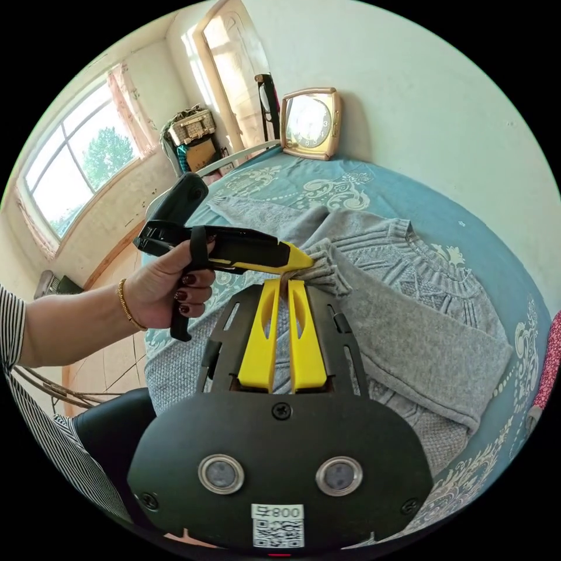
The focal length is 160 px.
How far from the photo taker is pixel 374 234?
27.9 cm

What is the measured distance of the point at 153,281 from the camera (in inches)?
4.57

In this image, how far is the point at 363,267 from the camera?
0.253 m

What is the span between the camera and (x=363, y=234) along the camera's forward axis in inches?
11.22

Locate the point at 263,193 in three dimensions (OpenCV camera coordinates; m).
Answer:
(-0.062, -0.296, 0.484)

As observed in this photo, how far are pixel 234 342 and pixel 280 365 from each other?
0.151 metres

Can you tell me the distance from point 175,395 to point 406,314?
0.372 metres

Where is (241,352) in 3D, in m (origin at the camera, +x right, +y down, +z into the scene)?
(-0.018, 0.030, 0.068)

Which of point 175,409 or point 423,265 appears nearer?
point 175,409

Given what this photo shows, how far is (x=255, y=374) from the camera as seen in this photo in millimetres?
60

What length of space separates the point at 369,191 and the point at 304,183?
0.679ft

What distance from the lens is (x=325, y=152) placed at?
0.530 metres

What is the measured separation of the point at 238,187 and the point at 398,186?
56.4cm

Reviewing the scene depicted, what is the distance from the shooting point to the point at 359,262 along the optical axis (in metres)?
0.258

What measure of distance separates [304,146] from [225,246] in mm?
803

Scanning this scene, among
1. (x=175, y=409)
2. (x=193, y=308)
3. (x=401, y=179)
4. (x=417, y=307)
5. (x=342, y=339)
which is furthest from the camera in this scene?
(x=401, y=179)

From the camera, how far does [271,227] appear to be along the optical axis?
369 millimetres

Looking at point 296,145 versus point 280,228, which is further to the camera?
point 296,145

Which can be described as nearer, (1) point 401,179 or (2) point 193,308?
(2) point 193,308

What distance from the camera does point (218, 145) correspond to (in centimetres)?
142.1

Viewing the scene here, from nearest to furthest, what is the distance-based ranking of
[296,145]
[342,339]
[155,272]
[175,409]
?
1. [175,409]
2. [342,339]
3. [155,272]
4. [296,145]

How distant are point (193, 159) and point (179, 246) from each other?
2085 millimetres

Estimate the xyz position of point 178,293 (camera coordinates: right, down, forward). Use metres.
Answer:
(-0.095, 0.008, 0.132)
